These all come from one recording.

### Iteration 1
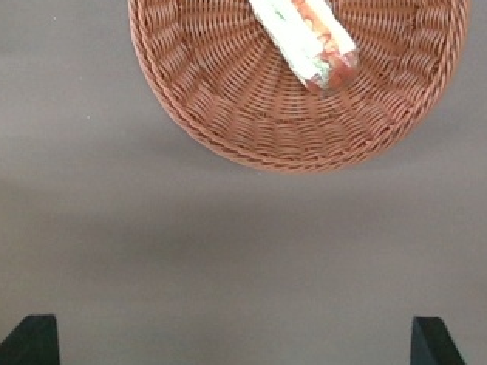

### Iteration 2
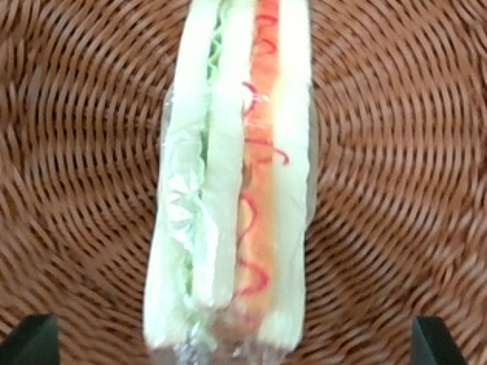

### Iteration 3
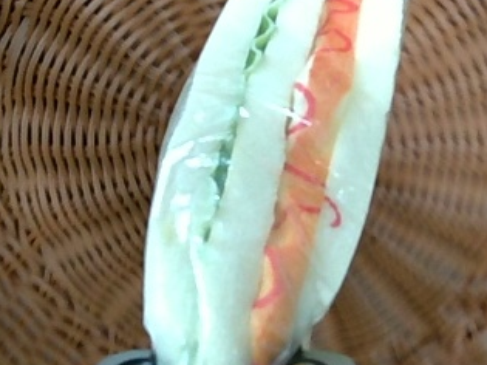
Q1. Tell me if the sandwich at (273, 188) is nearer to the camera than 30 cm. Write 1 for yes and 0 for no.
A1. 1

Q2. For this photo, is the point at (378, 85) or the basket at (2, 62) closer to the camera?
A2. That's the point at (378, 85).

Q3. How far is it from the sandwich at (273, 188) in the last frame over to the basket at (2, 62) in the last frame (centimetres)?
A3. Straight line: 15.7 cm.

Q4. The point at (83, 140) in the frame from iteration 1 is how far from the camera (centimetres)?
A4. It's roughly 61.1 cm from the lens.

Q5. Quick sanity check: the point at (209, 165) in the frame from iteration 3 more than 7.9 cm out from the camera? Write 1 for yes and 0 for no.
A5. 1

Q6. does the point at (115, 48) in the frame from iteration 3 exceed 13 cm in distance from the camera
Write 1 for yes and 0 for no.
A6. 1

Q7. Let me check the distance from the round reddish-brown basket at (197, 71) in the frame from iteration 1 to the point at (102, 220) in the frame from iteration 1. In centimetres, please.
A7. About 18.9 cm apart.

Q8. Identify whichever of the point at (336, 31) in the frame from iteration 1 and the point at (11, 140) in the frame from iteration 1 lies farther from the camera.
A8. The point at (11, 140) in the frame from iteration 1 is the farther one.

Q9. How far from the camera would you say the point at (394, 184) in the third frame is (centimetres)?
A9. Roughly 23.5 cm.

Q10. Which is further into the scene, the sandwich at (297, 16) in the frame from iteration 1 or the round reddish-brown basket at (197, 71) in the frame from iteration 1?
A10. The round reddish-brown basket is the more distant one.

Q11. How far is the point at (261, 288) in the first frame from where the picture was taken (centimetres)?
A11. The depth is 64.8 cm.

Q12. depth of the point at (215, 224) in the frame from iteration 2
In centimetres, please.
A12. Maybe 18.2 cm.

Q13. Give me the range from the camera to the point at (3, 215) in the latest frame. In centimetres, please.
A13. Close to 25.6 cm.

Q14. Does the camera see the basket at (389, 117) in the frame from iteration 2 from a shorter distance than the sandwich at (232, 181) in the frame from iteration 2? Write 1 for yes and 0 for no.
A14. 0

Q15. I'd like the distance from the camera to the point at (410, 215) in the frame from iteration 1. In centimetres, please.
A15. Depth: 61.1 cm.

